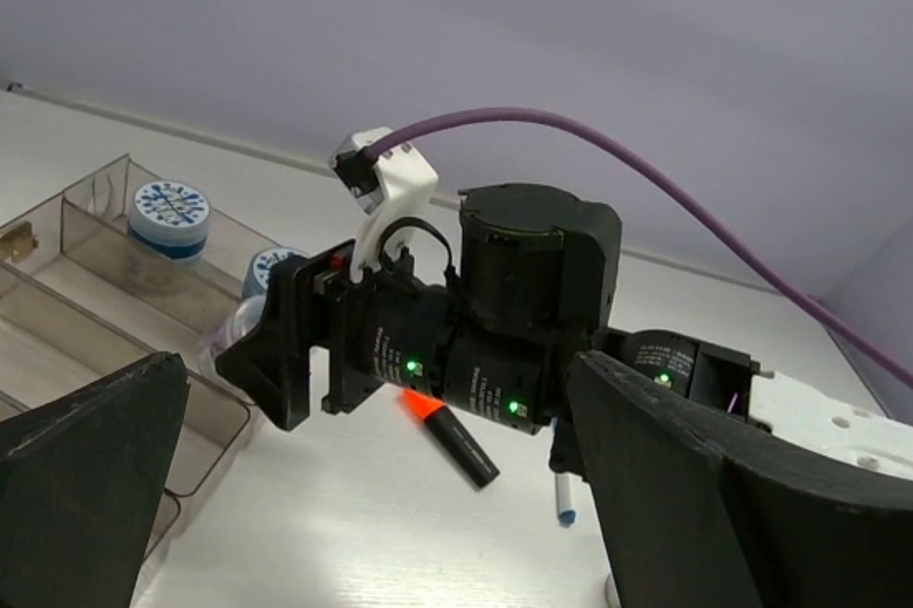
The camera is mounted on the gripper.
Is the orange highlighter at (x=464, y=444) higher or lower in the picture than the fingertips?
Lower.
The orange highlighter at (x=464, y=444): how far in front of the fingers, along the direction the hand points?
Roughly 15.6 cm.
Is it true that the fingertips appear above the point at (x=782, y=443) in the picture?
Yes.
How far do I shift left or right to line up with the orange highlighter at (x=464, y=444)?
Right 5.9 cm.
